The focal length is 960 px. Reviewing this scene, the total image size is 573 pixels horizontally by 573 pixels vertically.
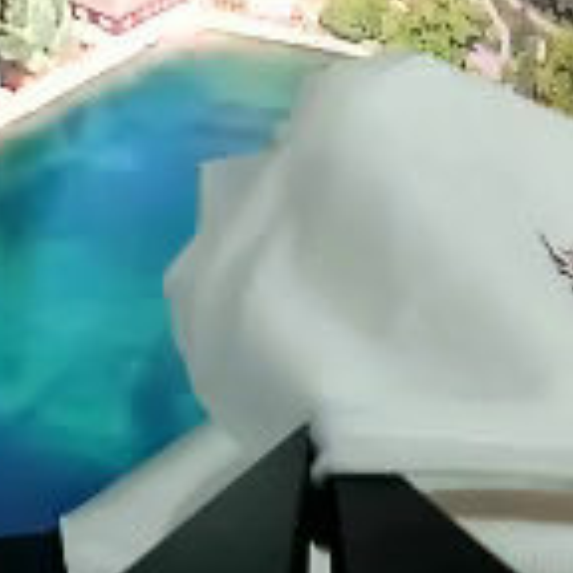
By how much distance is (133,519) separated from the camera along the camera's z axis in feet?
1.252

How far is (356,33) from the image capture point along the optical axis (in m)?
0.404

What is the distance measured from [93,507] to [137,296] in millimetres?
85

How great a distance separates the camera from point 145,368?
1.261ft

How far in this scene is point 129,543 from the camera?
1.255 ft

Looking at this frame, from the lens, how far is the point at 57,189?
364 mm

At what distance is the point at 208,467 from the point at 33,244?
115 mm

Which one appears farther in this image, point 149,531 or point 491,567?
point 149,531

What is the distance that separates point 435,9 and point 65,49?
16.1 centimetres

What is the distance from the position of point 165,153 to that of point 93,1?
0.062 m

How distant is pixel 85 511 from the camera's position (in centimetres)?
37.3

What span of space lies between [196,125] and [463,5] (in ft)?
0.440

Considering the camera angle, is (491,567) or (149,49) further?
(149,49)

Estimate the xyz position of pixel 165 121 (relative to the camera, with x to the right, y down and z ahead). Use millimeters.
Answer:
(-47, -65, 376)

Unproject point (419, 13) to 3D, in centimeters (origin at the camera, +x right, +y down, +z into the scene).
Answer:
(5.7, -11.7, 41.4)

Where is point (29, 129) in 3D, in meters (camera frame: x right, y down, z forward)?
(-0.095, -0.058, 0.357)

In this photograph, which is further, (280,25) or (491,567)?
(280,25)

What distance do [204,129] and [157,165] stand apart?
0.080 ft

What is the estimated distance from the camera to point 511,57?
43.5 centimetres

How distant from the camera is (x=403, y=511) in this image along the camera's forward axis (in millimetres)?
137

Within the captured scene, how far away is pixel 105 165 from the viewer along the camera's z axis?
36.9cm
